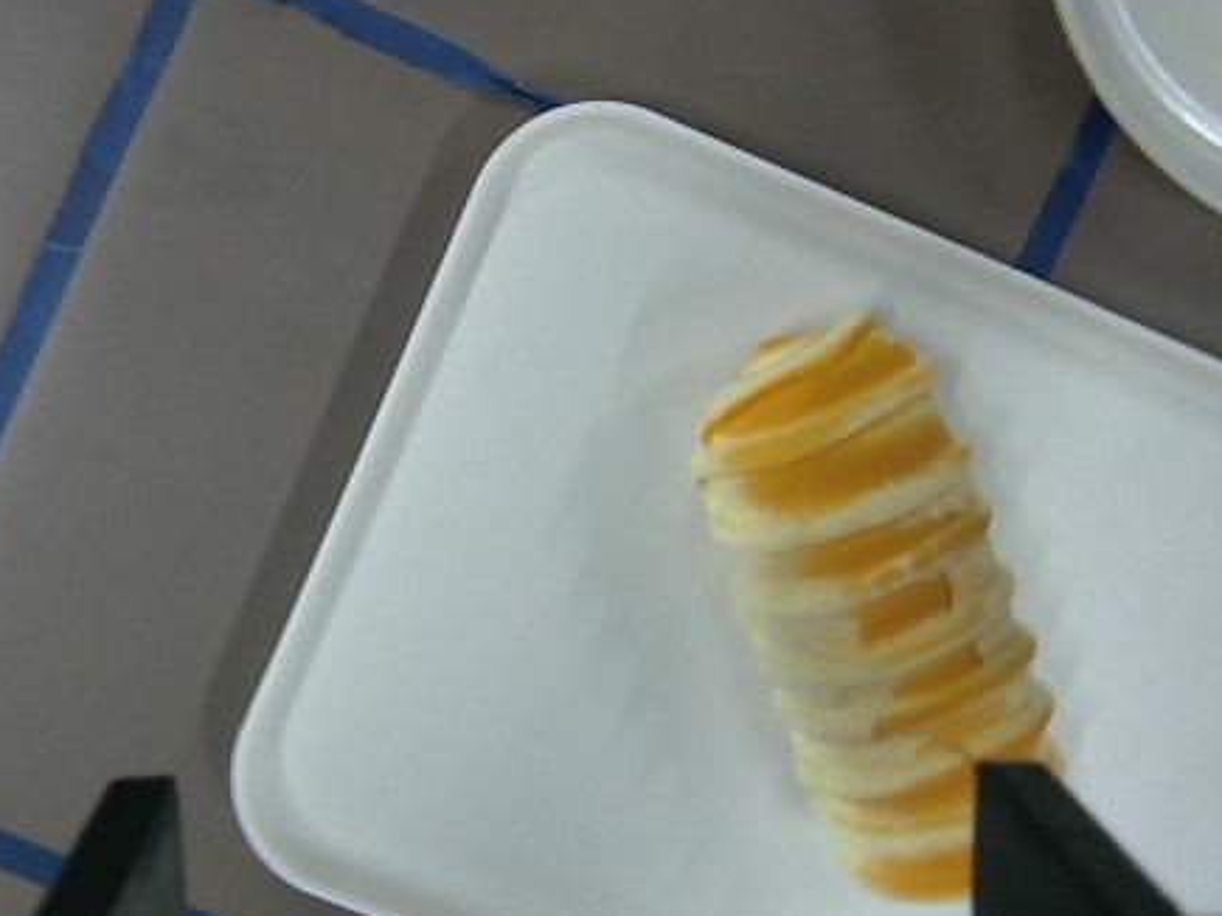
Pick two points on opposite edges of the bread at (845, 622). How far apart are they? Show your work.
True span ≈ 6.4 cm
Endpoints: (756, 653), (1004, 570)
Span in the image = √((1004 − 756)² + (653 − 570)²) = 262 px
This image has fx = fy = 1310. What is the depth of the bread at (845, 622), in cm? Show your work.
Distance = focal length × true span ÷ span in the image = 1310 × 6.4 ÷ 262 = 32.0 cm
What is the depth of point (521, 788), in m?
0.352
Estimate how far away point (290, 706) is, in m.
0.347
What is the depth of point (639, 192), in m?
0.343
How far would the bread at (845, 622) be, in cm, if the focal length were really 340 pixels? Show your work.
Distance = focal length × true span ÷ span in the image = 340 × 6.4 ÷ 262 = 8.3 cm
